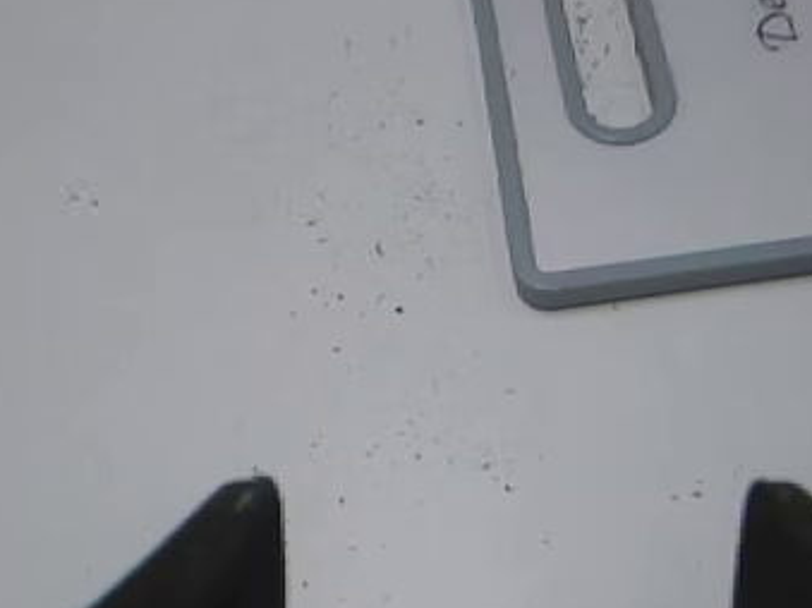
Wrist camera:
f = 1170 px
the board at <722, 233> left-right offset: 0.07 meters to the right
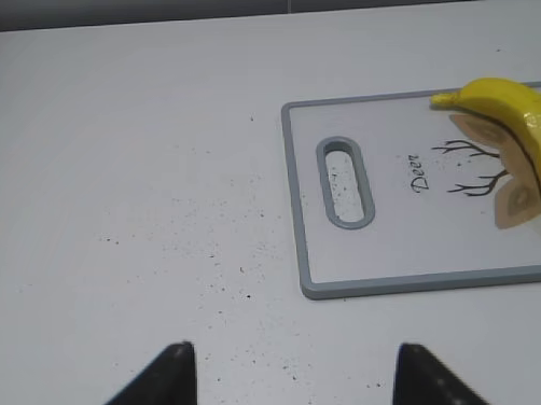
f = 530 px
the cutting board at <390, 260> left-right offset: 0.08 meters to the right
